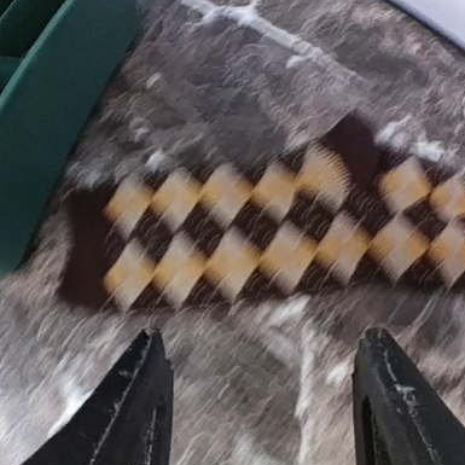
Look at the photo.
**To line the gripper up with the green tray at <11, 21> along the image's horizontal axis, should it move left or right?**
left

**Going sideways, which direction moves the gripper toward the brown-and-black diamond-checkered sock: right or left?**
right

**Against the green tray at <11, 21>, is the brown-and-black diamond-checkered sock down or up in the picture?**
down

